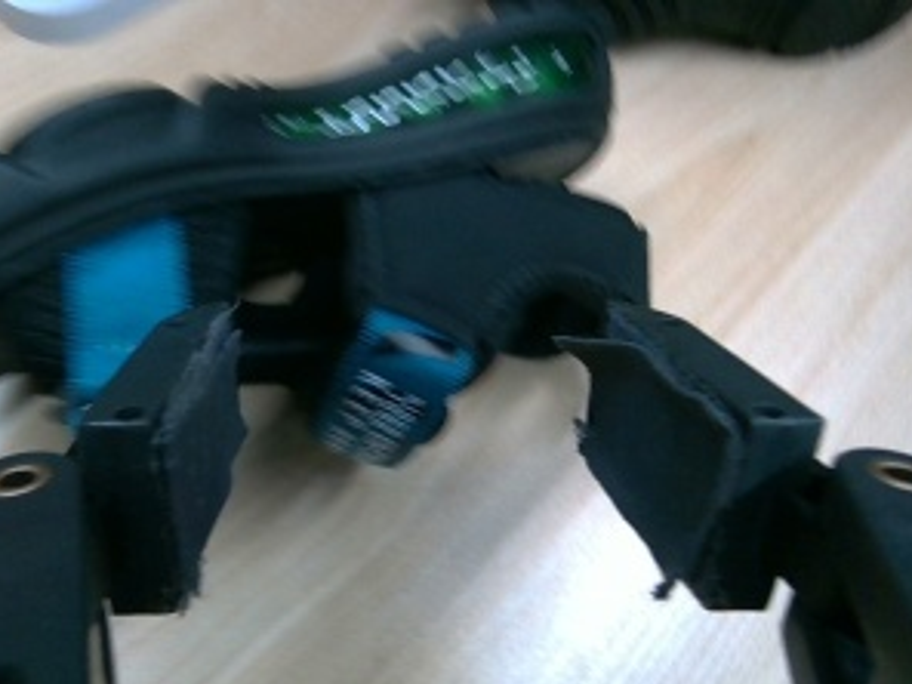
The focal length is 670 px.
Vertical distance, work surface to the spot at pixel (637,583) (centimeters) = 0.0
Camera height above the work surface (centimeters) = 16.8
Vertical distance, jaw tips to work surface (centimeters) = 7.3
